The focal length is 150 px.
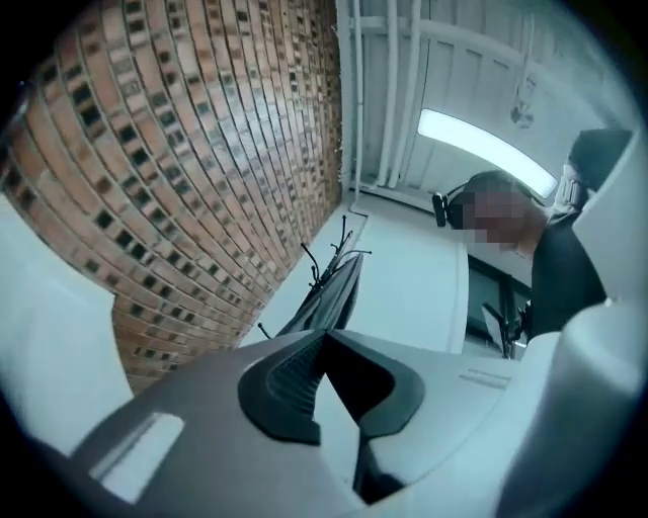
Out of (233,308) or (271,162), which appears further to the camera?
(233,308)

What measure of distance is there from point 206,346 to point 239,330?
9.59 inches

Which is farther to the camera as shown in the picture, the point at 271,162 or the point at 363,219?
the point at 363,219

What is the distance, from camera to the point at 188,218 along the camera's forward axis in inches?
16.16

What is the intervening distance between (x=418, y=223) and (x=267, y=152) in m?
1.517

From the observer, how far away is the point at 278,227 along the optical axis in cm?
87.8

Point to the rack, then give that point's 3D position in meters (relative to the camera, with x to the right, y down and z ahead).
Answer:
[330, 265], at (0.039, 0.042, 0.764)

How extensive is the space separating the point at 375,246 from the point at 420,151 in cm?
111.3

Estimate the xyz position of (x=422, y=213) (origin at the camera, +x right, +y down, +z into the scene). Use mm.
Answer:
(1125, -489, 1507)

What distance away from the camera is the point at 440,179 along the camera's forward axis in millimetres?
1289

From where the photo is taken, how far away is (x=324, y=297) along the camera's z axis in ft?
1.657

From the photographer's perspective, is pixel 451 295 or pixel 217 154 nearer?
pixel 217 154

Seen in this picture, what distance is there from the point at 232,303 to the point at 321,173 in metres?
1.049

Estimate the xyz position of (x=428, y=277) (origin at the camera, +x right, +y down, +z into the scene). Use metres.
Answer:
(0.862, 0.167, 1.091)

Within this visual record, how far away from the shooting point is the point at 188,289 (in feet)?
1.599

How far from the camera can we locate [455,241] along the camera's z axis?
1.273 m

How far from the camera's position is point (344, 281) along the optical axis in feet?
1.819

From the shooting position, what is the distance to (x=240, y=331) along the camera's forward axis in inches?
34.14
